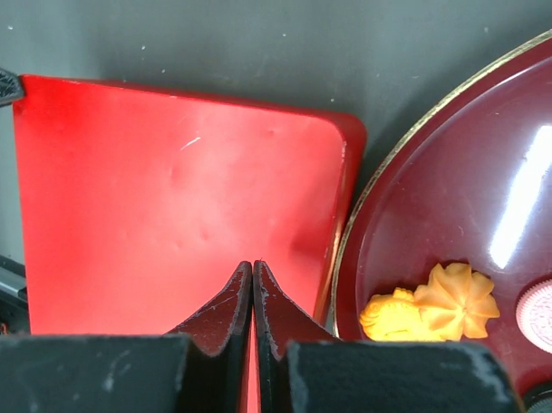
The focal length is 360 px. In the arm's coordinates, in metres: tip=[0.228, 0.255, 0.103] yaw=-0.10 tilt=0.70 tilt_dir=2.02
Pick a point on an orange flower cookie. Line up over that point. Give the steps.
Orange flower cookie: pixel (456, 303)
Spot straight below the gripper: (271, 251)
Offset right in the picture ≈ 0.088 m
Offset up in the picture ≈ -0.032 m
Picture right, in the arm's axes = (cos(yaw), sin(yaw)) = (cos(-0.10), sin(-0.10)) = (0.995, -0.100)
Picture up, in the arm's axes = (-sin(yaw), cos(yaw)) = (0.100, 0.995)
Move = offset right × picture right + offset up × picture up = 0.088 × (0.995, -0.100) + (-0.032) × (0.100, 0.995) = (0.084, -0.041) m
Target = tip + move = (0.228, 0.255) + (0.084, -0.041) = (0.312, 0.214) m
Length of the move = √(0.084² + (-0.041)²) = 0.093 m
Lined up to begin with (within 0.02 m)? 0.093 ≥ 0.02, so no
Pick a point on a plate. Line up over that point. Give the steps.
Plate: pixel (460, 192)
Spot straight below the gripper: (271, 251)
Offset right in the picture ≈ 0.082 m
Offset up in the picture ≈ 0.024 m
Picture right, in the arm's axes = (cos(yaw), sin(yaw)) = (cos(-0.10), sin(-0.10)) = (0.995, -0.100)
Picture up, in the arm's axes = (-sin(yaw), cos(yaw)) = (0.100, 0.995)
Move = offset right × picture right + offset up × picture up = 0.082 × (0.995, -0.100) + 0.024 × (0.100, 0.995) = (0.084, 0.016) m
Target = tip + move = (0.228, 0.255) + (0.084, 0.016) = (0.312, 0.271) m
Length of the move = √(0.084² + 0.016²) = 0.086 m
Lined up to begin with (within 0.02 m)? 0.086 ≥ 0.02, so no
